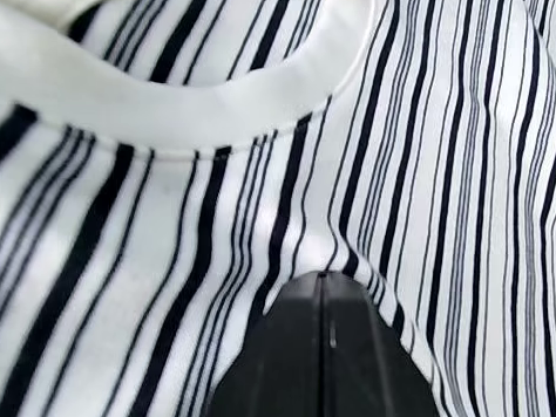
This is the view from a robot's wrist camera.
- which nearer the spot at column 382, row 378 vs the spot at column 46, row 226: The spot at column 382, row 378
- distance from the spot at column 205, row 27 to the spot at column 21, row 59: 0.048 meters
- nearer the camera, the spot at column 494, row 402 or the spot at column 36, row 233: The spot at column 36, row 233
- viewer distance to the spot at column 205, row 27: 0.111 meters
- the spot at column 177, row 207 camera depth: 0.089 meters
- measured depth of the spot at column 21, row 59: 0.086 meters
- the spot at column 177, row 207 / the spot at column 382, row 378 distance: 0.061 meters
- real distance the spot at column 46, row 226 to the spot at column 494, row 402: 0.149 meters
